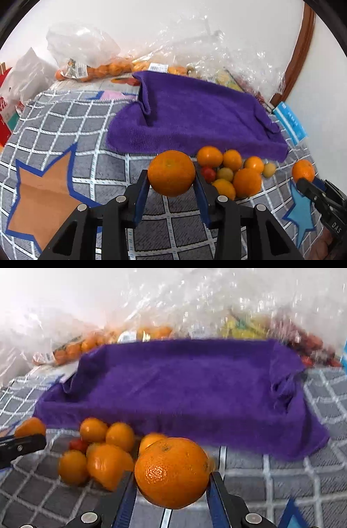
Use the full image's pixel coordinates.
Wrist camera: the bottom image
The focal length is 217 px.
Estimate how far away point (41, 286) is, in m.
0.473
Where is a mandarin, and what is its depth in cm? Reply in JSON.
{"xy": [171, 472], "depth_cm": 10.3}
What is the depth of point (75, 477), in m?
0.191
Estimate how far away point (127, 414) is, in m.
0.230
